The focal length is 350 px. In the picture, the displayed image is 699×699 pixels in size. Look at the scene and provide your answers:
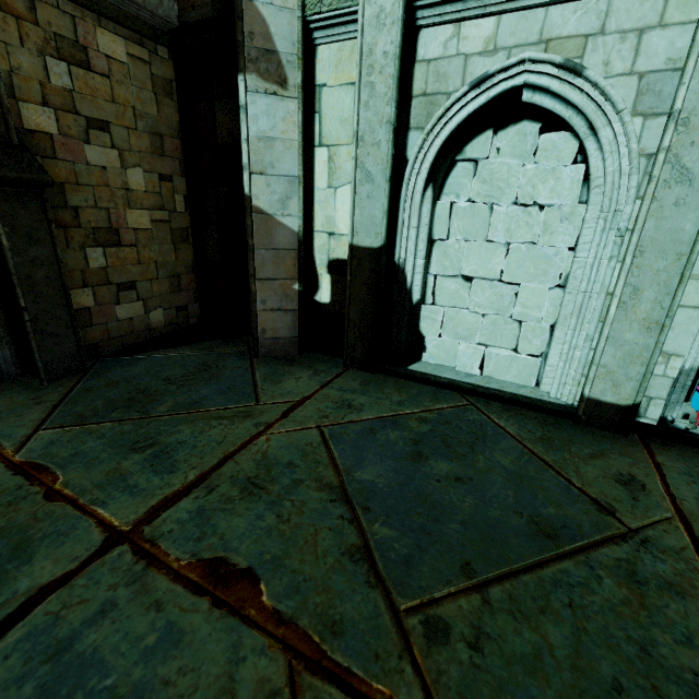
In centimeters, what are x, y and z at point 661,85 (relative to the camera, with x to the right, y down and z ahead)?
(319, -270, 358)

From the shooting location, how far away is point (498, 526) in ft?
9.66

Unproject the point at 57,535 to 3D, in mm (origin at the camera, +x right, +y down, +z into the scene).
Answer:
(-2230, 1422, 2668)

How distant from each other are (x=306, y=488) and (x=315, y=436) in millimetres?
831

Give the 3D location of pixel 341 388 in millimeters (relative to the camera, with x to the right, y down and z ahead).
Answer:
(-122, 576, 5191)

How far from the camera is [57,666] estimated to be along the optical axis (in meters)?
1.92

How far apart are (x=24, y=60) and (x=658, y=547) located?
8.43 metres

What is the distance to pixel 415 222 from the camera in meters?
5.08

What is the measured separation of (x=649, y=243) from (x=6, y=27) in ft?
25.3

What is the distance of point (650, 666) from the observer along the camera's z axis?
2.04 meters

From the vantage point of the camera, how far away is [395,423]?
4.37 meters

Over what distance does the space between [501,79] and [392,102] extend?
50.8 inches

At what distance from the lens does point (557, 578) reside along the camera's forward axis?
254 centimetres

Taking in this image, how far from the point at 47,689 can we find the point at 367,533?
201 cm

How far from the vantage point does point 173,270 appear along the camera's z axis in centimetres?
668

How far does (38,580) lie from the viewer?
234 cm

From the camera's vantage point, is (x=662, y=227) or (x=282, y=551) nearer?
(x=282, y=551)

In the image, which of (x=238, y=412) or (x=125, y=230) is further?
(x=125, y=230)

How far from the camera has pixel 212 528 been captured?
110 inches

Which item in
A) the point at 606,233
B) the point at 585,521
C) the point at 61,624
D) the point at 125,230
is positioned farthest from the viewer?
the point at 125,230

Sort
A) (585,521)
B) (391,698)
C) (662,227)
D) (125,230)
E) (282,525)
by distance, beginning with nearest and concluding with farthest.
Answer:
(391,698) < (282,525) < (585,521) < (662,227) < (125,230)

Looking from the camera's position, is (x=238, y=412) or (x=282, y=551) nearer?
(x=282, y=551)

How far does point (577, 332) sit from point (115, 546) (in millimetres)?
5414
